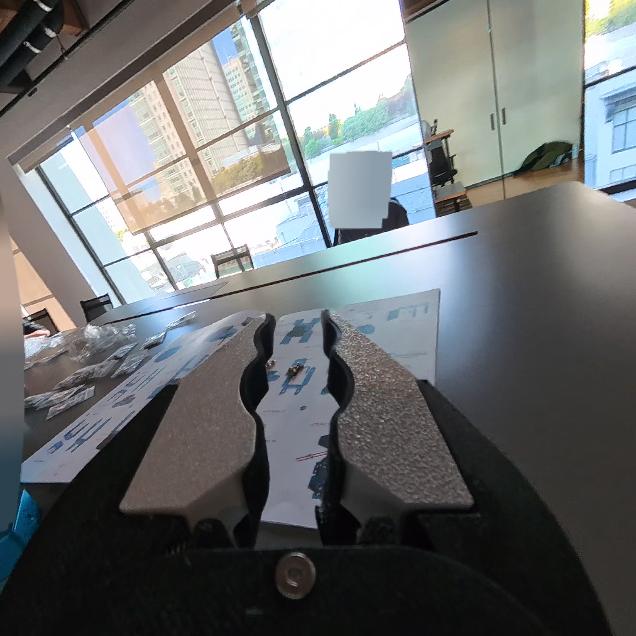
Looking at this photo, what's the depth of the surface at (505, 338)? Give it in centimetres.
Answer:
The camera is 26.2 cm from the surface at (505, 338).
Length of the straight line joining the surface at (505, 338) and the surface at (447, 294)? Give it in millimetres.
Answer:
Around 112 mm, point to point.
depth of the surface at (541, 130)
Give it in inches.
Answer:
Maybe 96.6 in.
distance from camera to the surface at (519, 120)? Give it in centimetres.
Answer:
246.4 cm or so.
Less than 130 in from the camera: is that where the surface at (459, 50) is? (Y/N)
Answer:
Y.
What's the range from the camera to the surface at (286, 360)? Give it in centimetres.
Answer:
The surface at (286, 360) sits about 34.6 cm away.
